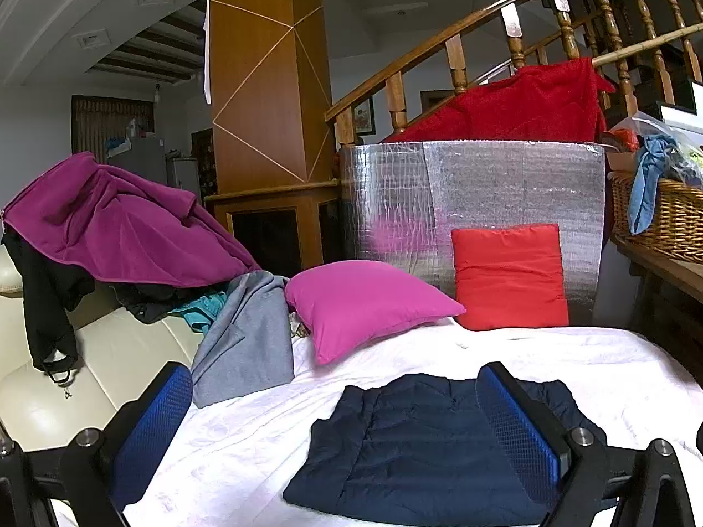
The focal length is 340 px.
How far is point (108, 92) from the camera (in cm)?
336.9
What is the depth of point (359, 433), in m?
0.498
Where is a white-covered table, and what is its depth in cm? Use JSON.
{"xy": [242, 525], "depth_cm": 38.1}
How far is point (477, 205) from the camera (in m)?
1.117
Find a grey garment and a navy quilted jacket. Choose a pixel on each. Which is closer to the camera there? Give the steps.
Grey garment: at (248, 336), depth ~ 82.8 cm
Navy quilted jacket: at (415, 452), depth ~ 43.4 cm
Comparison: 43.4 < 82.8
Answer: navy quilted jacket
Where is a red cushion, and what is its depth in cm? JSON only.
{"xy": [509, 269], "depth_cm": 101.6}
